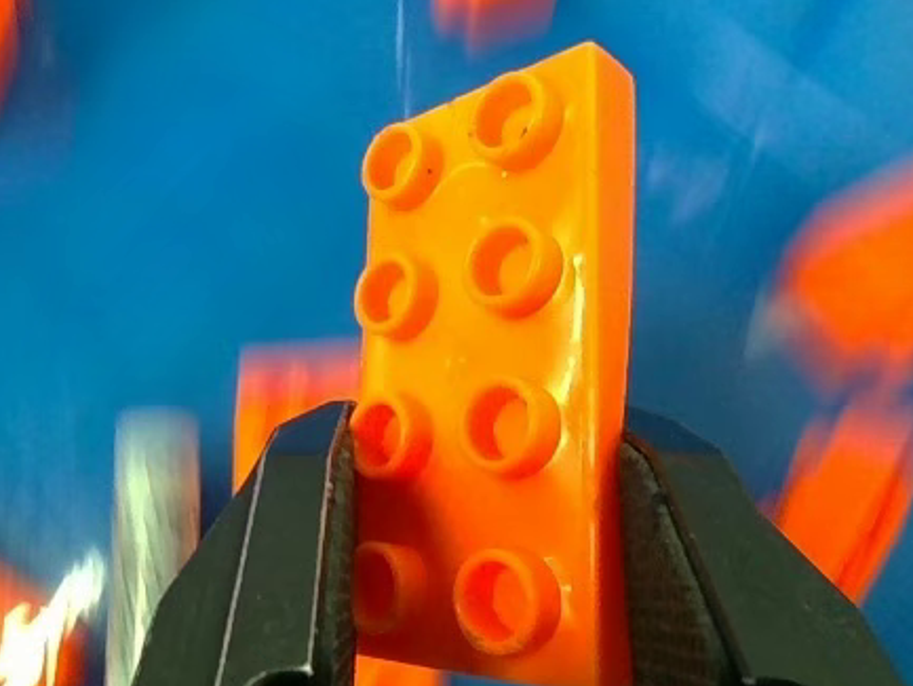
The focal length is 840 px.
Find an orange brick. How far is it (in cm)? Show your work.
Position in the image: (492, 296)
Opposite edges: (490, 675), (495, 80)
Apparent size = √((495 − 490)² + (675 − 80)²) = 595 px
Real size ≈ 6.4 cm
Distance = focal length × real size / apparent size = 840 × 6.4 / 595 = 9.0 cm
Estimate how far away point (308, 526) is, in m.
0.072
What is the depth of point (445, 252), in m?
0.096
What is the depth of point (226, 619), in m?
0.064
